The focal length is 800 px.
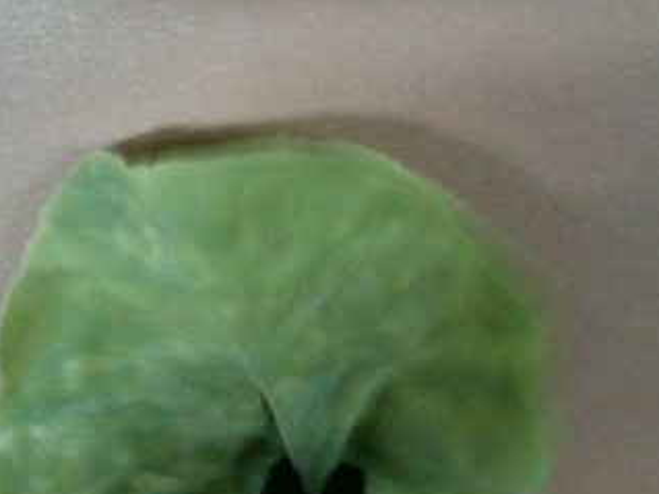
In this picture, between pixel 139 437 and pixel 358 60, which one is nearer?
pixel 358 60

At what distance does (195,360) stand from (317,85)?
0.170 feet

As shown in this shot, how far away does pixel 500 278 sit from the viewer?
0.456ft

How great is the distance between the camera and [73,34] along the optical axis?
0.404 ft

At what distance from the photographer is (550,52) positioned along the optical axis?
0.123 m

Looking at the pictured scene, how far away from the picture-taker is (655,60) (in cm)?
12.3

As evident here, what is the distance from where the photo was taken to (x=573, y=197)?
0.133m

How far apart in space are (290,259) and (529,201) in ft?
0.136

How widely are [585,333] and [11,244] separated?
102mm

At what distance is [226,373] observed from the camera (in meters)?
0.141

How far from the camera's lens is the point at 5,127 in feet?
0.425

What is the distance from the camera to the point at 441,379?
144 millimetres

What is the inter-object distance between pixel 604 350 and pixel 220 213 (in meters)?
0.074

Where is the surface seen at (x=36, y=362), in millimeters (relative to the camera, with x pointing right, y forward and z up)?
(-51, 142, -20)

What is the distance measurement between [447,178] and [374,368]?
0.036 metres

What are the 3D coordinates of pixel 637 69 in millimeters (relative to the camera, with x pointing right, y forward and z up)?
(49, 124, 28)

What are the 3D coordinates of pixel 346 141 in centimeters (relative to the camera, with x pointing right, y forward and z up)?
(0.3, 12.9, 1.7)

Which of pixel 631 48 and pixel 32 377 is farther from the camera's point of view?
pixel 32 377

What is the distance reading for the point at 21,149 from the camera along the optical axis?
0.131 m
